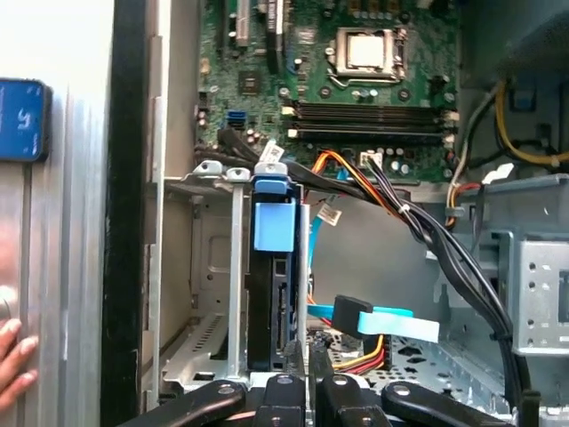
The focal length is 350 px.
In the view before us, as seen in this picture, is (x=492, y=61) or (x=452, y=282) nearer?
(x=452, y=282)

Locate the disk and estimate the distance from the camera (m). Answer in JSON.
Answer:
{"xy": [270, 303], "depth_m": 0.195}

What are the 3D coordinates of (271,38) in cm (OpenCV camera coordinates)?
(-1.0, -13.5, 26.5)

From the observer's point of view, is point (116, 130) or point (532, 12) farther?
point (532, 12)

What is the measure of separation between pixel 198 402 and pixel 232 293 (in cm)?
9.6

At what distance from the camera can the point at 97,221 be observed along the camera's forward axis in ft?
1.144

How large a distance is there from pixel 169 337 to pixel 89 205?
0.176 metres

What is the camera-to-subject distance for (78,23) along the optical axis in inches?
13.68

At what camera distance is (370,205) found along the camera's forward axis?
35.0cm

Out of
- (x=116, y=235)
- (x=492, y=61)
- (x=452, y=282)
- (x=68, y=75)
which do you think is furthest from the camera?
(x=68, y=75)

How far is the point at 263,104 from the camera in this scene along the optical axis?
33.1cm

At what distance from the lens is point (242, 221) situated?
0.636 feet

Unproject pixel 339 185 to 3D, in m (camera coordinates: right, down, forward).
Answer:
(0.042, -0.025, 0.275)

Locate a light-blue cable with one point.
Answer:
(373, 319)

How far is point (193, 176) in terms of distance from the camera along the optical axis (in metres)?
0.196

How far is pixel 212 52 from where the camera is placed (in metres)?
0.331

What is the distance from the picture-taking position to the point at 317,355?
140mm

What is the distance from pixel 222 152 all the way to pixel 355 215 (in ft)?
0.466

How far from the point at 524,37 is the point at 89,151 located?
0.385 m
